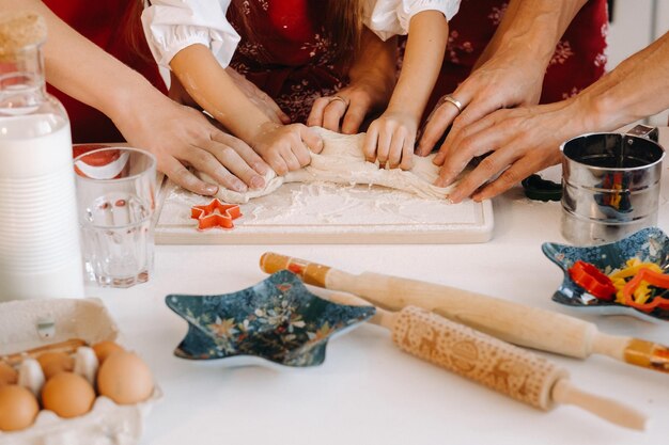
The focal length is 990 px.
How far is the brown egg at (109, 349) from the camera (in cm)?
87.5
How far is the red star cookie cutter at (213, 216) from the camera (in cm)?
128.2
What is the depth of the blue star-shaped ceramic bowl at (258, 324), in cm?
102.0
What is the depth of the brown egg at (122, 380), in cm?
84.0
